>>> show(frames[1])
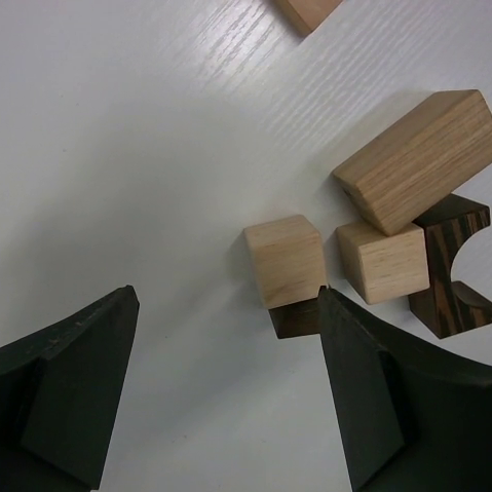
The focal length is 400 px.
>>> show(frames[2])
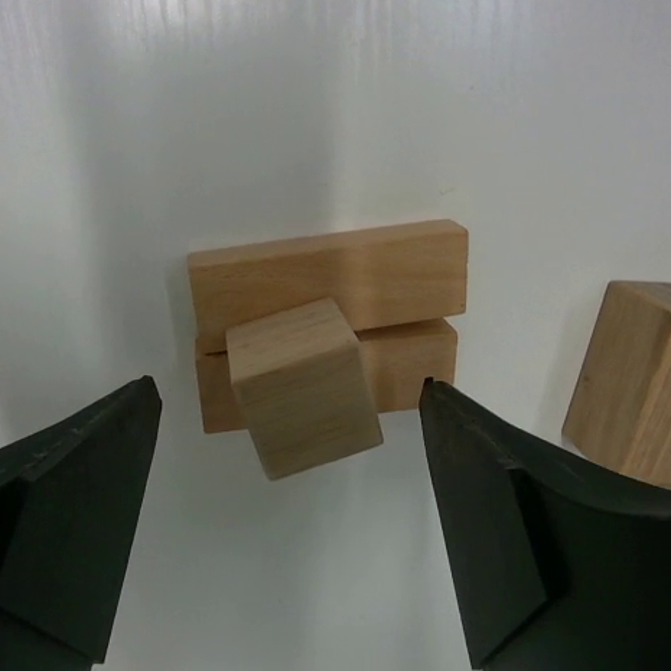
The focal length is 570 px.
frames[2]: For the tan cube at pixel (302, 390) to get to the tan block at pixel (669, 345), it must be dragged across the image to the right.
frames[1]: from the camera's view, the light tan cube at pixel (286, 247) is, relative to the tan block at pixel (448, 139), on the left.
